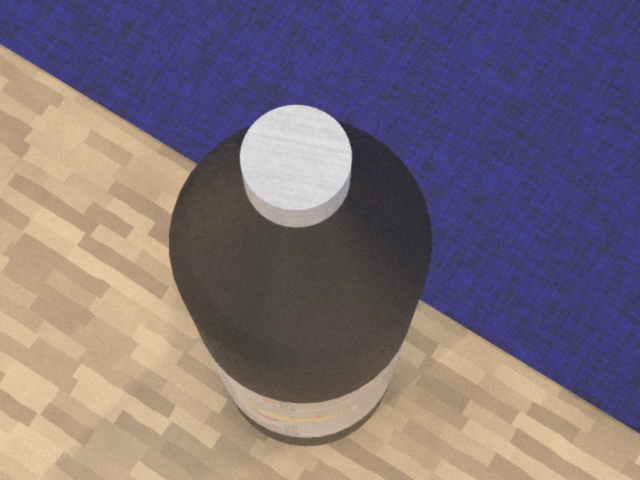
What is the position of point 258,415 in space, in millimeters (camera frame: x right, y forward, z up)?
(-28, 524, -79)

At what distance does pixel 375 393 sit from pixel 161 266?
0.552ft

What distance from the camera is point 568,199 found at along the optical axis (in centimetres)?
156.1

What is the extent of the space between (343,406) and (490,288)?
106.9 cm

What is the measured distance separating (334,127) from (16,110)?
0.381m

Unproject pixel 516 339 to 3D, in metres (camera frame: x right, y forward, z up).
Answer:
(0.255, 1.508, -0.129)

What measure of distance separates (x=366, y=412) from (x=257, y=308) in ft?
0.687

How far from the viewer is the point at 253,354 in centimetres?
37.3

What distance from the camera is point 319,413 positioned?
479mm

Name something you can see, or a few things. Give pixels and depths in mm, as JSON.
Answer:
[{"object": "bottle", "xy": [302, 270], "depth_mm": 341}]

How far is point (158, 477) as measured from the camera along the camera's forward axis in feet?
1.948

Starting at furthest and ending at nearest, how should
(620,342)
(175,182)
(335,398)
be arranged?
(620,342)
(175,182)
(335,398)

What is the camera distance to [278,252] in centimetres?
33.6

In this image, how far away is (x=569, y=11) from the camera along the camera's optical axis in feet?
5.375

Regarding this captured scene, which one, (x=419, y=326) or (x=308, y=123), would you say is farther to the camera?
(x=419, y=326)

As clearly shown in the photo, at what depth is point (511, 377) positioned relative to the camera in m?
0.608

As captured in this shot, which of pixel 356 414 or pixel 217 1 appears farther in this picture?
pixel 217 1

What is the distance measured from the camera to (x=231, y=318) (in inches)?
14.41
